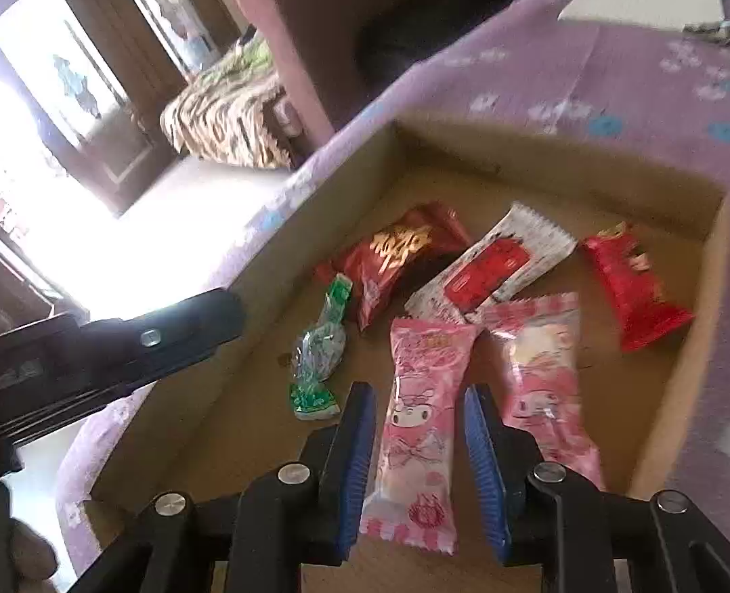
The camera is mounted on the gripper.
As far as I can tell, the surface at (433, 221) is 8.3 inches from the camera.
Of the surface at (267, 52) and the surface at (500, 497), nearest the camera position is the surface at (500, 497).
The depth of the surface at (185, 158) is 99.2 inches.
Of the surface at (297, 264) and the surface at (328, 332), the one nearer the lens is the surface at (328, 332).
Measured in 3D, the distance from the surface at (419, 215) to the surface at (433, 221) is 0.4 inches.
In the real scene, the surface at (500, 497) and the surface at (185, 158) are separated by 114.6 inches, point to point.
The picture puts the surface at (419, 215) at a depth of 8.6 inches.
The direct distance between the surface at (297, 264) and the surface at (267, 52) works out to 77.1 inches.
